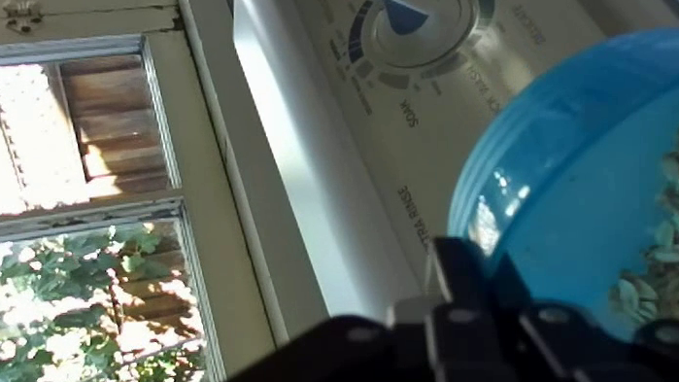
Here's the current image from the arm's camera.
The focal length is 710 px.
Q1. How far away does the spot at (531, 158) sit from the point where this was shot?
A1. I'd say 15.3 cm.

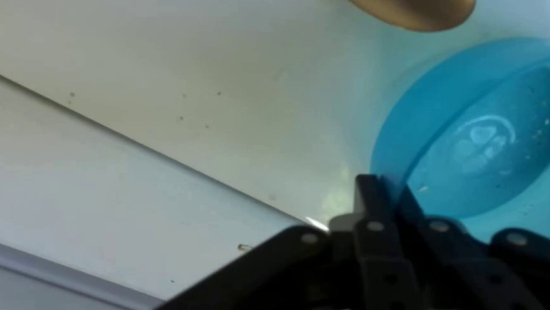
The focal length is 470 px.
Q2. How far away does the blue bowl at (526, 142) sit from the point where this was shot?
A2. I'd say 19.9 cm.

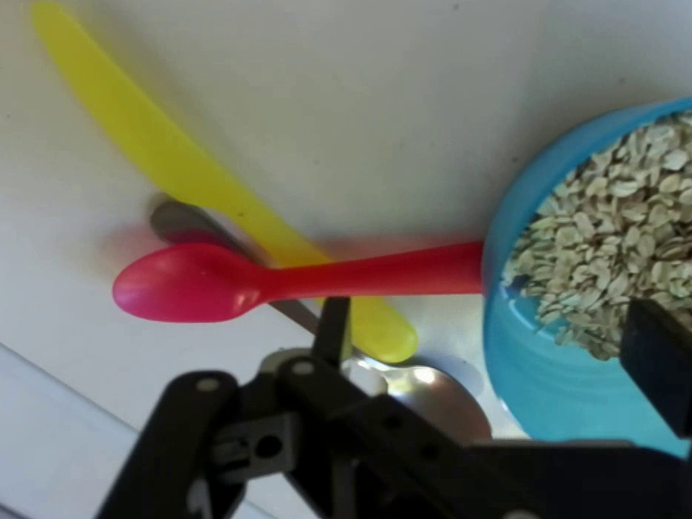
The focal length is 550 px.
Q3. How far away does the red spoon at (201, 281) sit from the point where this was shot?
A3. I'd say 20.1 cm.

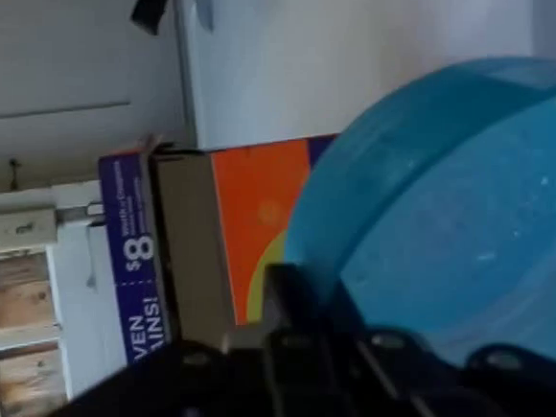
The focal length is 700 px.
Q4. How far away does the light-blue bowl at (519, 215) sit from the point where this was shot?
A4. I'd say 21.1 cm.

